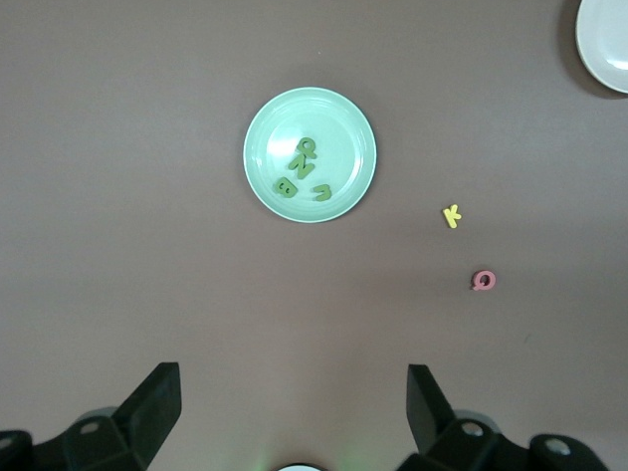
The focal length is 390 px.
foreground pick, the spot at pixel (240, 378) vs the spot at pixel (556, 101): The spot at pixel (556, 101).
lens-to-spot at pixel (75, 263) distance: 64.7 centimetres.
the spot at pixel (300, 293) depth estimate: 64.2 centimetres.
